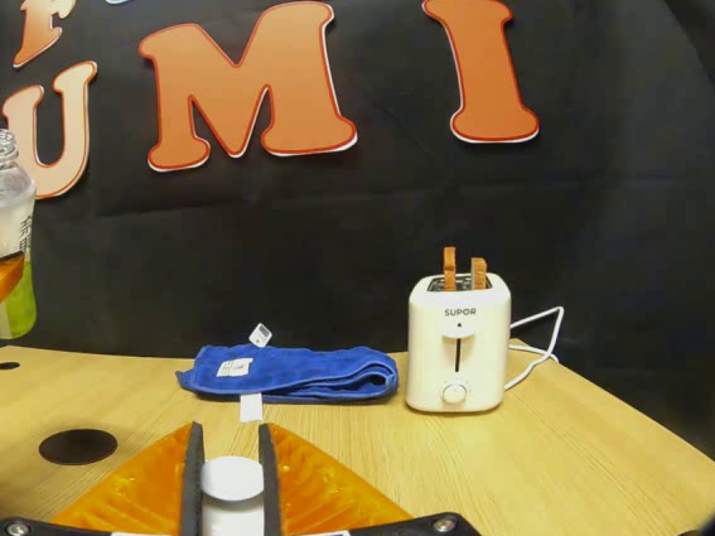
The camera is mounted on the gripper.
The surface at (267, 106) and the surface at (86, 351) sit about 0.672 m from each other.
The depth of the surface at (139, 129) is 0.611 m.
The distance between the camera and the surface at (366, 215) comes out to 0.630 m.
